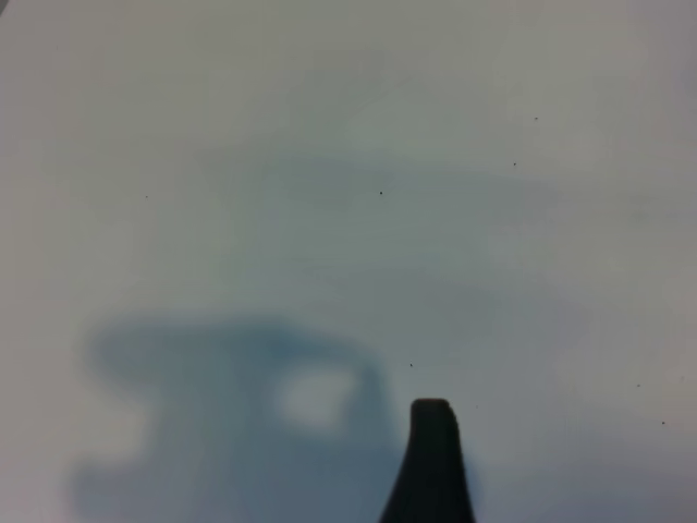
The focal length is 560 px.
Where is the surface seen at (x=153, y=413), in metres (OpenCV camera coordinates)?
(-0.094, 0.077, 0.263)

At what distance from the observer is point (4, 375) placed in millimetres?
266

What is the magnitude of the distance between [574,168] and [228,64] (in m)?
0.211

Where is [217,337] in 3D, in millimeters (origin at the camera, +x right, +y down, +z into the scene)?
(-68, 44, 276)

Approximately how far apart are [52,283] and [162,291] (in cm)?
5.4

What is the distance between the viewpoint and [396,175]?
0.313m

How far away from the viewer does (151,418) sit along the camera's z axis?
0.262 meters

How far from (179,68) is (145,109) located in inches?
1.33

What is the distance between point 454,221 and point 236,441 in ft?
0.512

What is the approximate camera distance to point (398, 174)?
314mm

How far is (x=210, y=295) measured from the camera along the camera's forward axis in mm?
284

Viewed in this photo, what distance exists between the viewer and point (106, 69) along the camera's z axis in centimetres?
33.4

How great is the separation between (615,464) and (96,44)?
14.34 inches

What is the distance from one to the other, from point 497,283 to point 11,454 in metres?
0.242

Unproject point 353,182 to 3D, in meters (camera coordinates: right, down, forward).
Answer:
(-0.001, -0.036, 0.311)

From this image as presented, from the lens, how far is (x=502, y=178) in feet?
1.035

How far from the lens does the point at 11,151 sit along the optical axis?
1.019 feet

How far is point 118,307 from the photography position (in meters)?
0.279
